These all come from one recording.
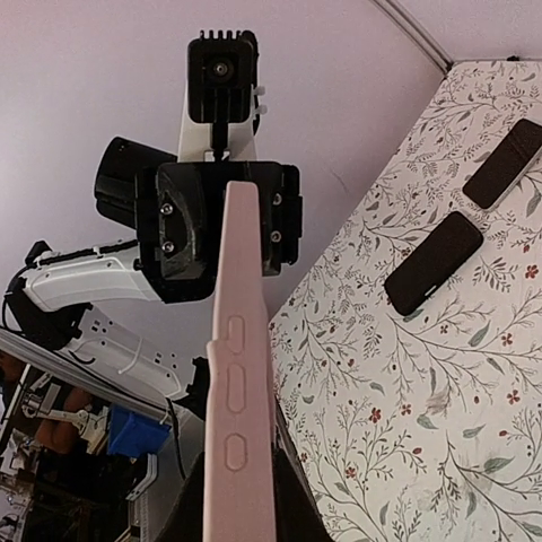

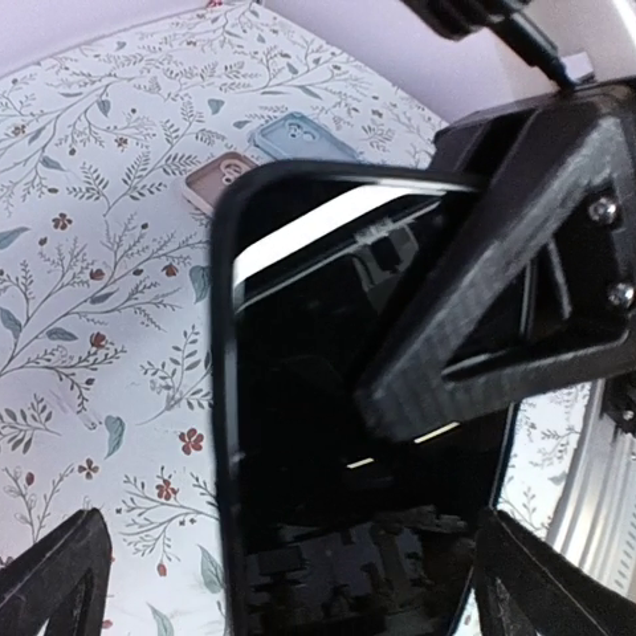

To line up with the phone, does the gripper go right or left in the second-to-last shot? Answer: right
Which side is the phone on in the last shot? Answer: left
